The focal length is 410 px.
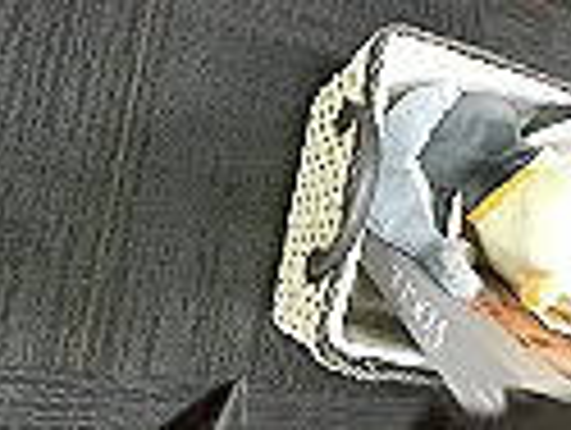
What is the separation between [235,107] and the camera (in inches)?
18.98

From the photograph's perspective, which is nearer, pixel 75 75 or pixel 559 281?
pixel 559 281

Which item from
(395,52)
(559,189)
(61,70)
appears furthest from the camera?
(61,70)

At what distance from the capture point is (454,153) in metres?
0.37

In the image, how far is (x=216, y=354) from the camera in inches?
17.96

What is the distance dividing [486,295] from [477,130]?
145mm

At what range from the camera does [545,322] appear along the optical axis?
32.8 cm

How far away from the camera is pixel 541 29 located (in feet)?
2.02

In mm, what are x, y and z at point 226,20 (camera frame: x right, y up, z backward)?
(-69, 228, -488)

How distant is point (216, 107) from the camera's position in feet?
1.56

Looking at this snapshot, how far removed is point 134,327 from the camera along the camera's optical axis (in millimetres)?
436

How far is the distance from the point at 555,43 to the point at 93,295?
0.73 m

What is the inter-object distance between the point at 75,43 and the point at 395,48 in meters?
0.33

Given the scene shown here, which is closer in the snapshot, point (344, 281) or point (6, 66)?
point (344, 281)

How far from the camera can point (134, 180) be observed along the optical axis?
1.466 feet

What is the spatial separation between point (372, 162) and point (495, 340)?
147 mm

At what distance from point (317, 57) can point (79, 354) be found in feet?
1.42

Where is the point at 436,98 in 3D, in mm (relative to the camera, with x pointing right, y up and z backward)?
(138, 107, -374)

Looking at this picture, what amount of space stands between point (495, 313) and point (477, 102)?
187 mm

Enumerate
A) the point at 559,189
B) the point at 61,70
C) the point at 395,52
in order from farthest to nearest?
the point at 61,70, the point at 395,52, the point at 559,189

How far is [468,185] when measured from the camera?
379 millimetres

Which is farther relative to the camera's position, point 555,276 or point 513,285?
point 513,285

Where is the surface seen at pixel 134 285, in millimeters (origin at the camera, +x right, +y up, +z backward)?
(-161, -76, -439)
